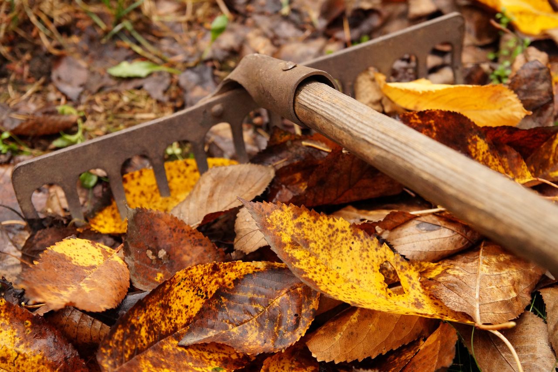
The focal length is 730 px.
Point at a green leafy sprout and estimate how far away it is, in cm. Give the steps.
Location: (506, 51)
Opposite edges: (501, 82), (512, 17)
Apparent size = √((512 − 501)² + (82 − 17)²) = 66 px
Actual size ≈ 5.0 cm
Distance = focal length × actual size ÷ apparent size = 730 × 5.0 ÷ 66 = 55.3 cm
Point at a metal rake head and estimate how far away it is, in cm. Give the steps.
Location: (219, 113)
Opposite edges: (18, 194), (464, 26)
Apparent size = √((464 − 18)² + (194 − 26)²) = 477 px
Actual size ≈ 30.3 cm
Distance = focal length × actual size ÷ apparent size = 730 × 30.3 ÷ 477 = 46.4 cm
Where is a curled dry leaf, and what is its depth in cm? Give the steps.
Location: (345, 262)
Opposite edges: (244, 205), (468, 320)
Apparent size = √((468 − 244)² + (320 − 205)²) = 252 px
Actual size ≈ 11.8 cm
Distance = focal length × actual size ÷ apparent size = 730 × 11.8 ÷ 252 = 34.2 cm
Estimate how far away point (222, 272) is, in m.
0.346
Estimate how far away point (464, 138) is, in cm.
39.0
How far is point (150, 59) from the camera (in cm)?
60.9
